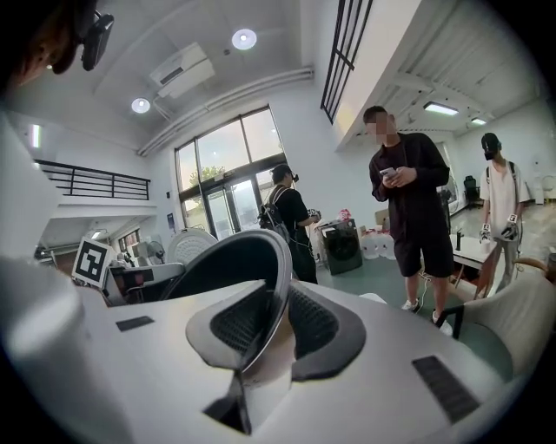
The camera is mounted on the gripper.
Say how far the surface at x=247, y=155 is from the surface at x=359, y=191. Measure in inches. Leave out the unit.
118.4
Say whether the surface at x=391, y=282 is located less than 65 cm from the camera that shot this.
nope
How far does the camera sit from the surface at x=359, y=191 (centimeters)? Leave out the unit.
276.3
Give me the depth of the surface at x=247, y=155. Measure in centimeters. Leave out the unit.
335.7
